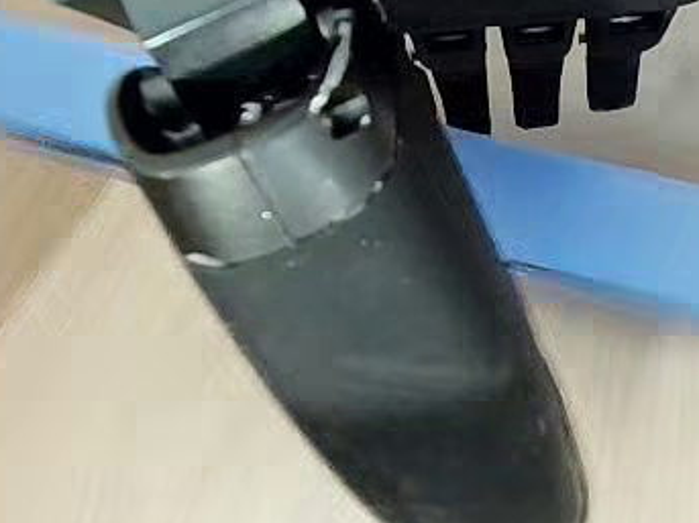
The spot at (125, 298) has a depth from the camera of 388 mm.
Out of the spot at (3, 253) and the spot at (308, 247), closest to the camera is the spot at (308, 247).
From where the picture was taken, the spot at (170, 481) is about 335 mm away.
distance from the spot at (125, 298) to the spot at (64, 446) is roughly 81 mm
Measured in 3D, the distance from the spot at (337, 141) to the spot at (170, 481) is 318 mm.
